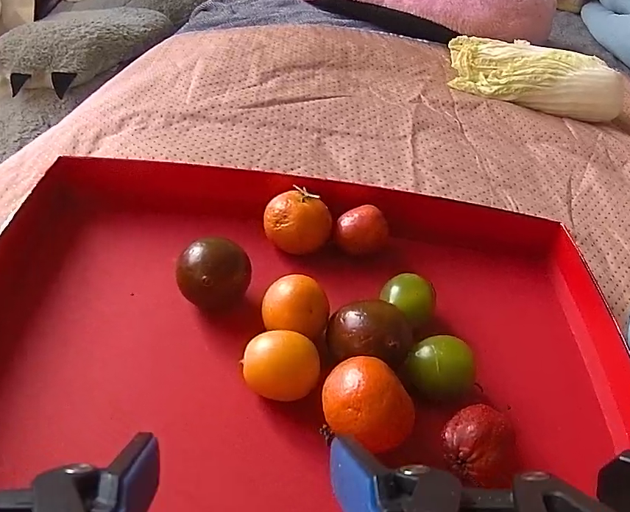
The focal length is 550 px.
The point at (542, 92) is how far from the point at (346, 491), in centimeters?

54.1 cm

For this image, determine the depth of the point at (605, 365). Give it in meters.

0.271 m

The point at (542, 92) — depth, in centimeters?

54.5 cm

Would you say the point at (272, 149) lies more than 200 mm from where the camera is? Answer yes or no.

yes

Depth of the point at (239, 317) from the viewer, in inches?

10.7 in

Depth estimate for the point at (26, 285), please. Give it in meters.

0.263 m

